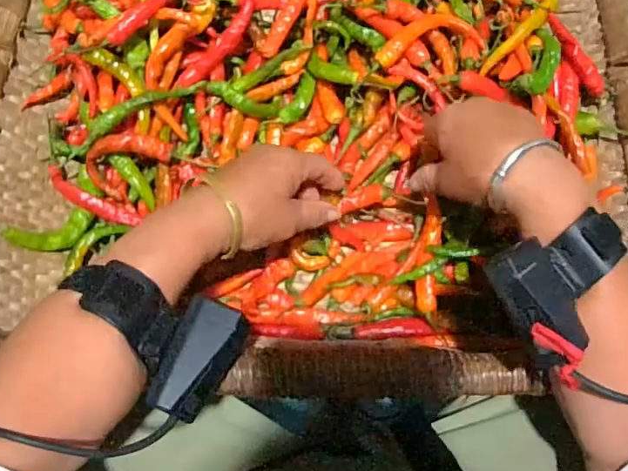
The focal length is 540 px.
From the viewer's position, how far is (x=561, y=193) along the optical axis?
0.923ft

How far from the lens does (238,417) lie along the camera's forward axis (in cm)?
41.2

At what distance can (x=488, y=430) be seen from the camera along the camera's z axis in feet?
1.246

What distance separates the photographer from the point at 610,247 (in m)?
0.268

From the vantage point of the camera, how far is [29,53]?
408mm

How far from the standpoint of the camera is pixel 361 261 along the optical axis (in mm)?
438

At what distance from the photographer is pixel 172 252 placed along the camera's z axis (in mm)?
305

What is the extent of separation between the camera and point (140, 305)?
0.282m
